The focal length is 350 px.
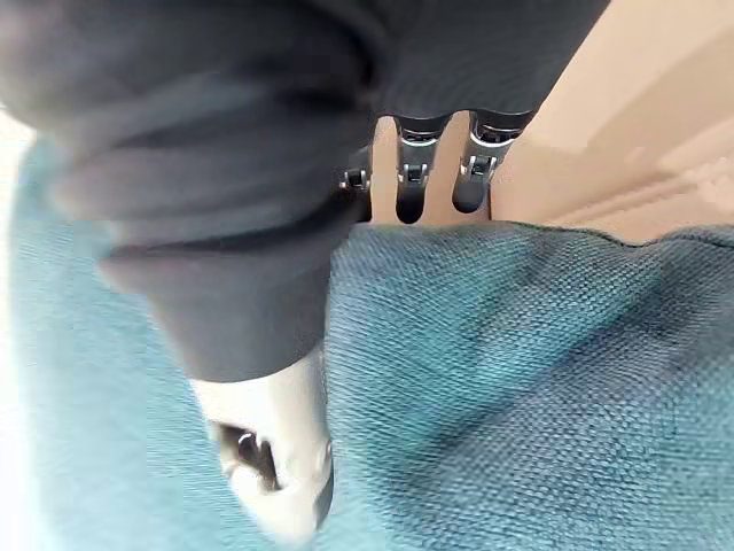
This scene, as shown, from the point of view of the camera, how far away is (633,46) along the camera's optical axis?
0.457 ft

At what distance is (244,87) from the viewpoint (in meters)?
0.043

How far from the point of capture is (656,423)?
0.071 meters

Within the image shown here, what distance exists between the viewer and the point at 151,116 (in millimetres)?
44

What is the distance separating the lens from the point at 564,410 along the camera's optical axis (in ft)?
0.246

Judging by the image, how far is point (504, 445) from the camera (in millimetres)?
75

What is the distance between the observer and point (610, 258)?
0.088m

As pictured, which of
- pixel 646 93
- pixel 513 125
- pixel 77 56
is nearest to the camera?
pixel 77 56

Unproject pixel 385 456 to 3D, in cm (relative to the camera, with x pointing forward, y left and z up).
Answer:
(8.0, -0.7, -3.8)

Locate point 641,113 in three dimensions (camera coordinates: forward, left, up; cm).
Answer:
(14.5, -12.0, 7.5)

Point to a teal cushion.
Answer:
[528, 379]

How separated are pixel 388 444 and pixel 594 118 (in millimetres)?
172

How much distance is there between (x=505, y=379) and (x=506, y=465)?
0.018 m

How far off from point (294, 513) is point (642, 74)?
20.2 cm

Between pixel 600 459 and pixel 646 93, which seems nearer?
pixel 600 459

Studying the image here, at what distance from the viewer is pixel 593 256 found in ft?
0.290

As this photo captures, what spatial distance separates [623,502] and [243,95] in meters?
0.100
